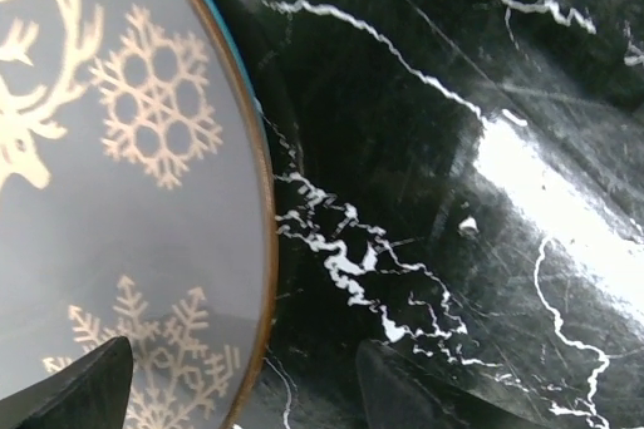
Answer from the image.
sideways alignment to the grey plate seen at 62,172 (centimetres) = left by 5.6
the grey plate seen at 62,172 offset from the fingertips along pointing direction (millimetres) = 38
